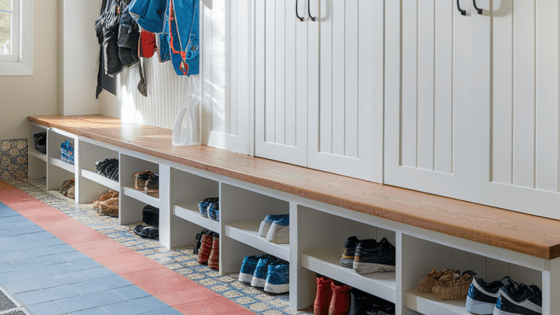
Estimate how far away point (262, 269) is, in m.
2.975
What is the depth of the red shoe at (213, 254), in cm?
329.9
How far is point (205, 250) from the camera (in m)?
3.363
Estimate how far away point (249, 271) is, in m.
3.057
